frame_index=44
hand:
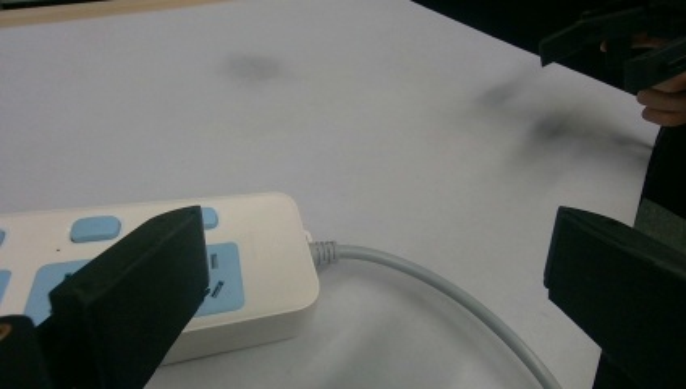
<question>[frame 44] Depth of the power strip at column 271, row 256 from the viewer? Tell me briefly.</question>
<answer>Roughly 6.5 inches.</answer>
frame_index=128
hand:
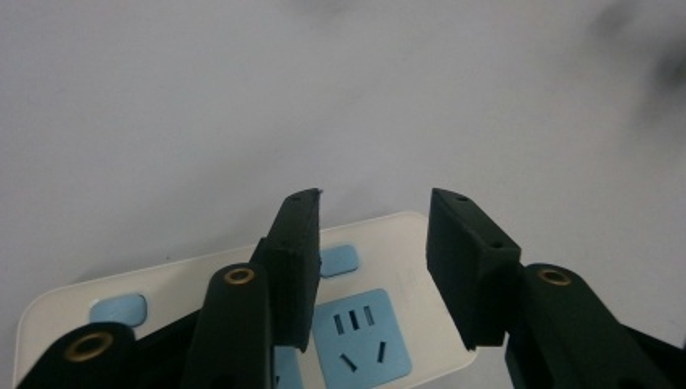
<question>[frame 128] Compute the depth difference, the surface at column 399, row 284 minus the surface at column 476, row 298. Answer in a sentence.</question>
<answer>The surface at column 399, row 284 sits 3.1 inches further back.</answer>
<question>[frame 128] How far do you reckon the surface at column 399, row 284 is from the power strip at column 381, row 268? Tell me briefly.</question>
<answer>About 0.4 inches, straight-line.</answer>
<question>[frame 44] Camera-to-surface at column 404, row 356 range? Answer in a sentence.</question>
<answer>It's roughly 6.8 inches from the lens.</answer>
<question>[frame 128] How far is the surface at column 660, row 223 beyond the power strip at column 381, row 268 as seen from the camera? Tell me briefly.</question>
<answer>Estimated 2.8 inches.</answer>
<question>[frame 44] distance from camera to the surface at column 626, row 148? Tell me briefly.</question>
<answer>Maybe 14.7 inches.</answer>
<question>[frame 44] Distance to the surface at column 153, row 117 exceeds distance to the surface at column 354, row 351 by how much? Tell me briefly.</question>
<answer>3.7 inches more distance.</answer>
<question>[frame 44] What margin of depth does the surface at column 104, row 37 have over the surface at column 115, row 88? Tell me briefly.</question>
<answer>Close to 2.0 inches.</answer>
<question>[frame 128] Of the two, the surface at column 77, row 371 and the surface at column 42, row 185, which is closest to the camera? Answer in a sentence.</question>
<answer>The surface at column 77, row 371 sits closer.</answer>
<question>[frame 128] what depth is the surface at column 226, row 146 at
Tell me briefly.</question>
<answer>8.0 inches.</answer>
